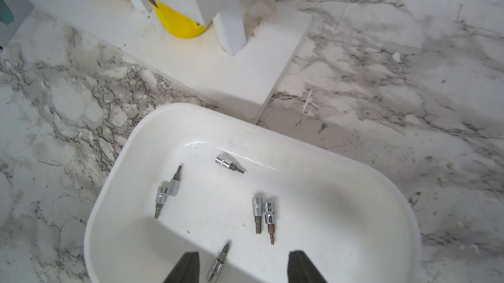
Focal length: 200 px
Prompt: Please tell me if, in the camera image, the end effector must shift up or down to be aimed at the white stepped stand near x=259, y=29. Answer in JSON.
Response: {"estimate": "up"}

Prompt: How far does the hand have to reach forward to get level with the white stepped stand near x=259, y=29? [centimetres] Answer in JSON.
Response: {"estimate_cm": 22.9}

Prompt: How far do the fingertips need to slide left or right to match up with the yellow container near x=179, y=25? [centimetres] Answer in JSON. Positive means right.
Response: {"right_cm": -7.1}

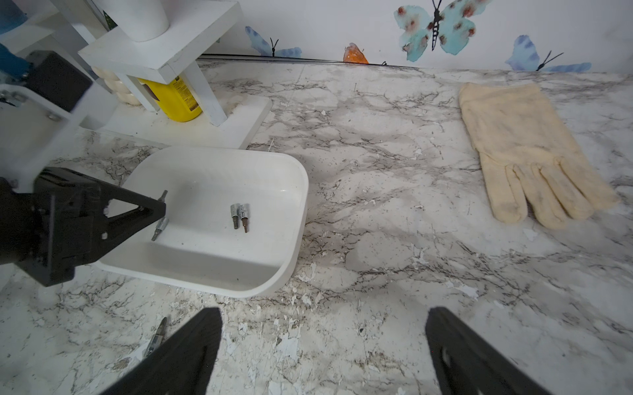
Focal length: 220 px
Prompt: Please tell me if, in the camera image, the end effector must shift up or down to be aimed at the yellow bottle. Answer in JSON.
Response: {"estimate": "up"}

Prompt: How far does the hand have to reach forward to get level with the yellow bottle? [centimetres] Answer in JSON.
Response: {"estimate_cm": 32.5}

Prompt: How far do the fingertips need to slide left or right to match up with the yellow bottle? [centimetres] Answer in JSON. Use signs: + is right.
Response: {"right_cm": -23.9}

